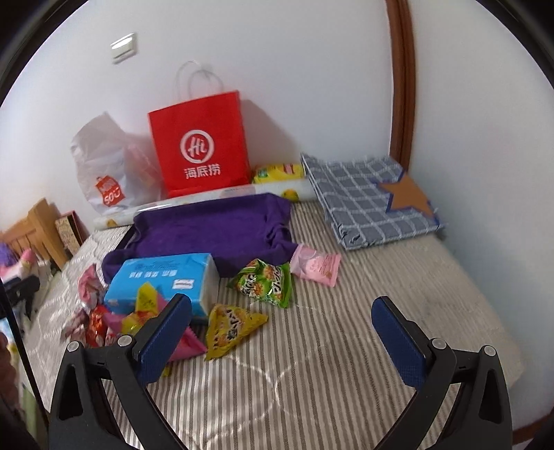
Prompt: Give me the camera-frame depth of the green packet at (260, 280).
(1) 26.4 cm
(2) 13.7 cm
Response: 1

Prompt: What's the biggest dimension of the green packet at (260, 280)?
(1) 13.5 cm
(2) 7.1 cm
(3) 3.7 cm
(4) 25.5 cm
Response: 2

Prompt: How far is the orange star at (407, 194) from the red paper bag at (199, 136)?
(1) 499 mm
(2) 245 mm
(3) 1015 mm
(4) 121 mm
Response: 1

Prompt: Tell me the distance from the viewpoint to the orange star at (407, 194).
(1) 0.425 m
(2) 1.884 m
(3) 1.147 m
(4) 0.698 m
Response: 1

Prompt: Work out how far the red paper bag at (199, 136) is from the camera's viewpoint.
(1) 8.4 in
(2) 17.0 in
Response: 2

